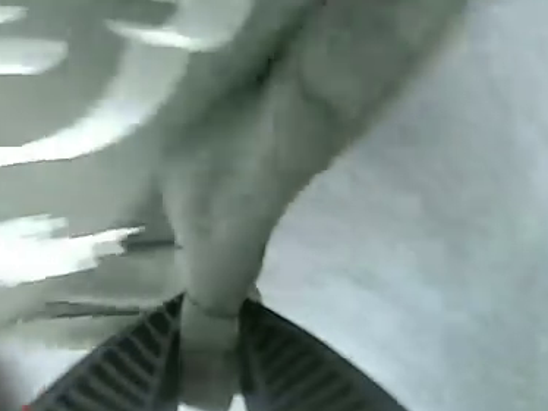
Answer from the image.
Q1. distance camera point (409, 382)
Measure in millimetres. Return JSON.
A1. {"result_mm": 229}

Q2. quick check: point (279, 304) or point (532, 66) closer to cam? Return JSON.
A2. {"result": "point (532, 66)"}

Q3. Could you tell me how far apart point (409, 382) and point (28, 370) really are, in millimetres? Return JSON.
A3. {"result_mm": 135}

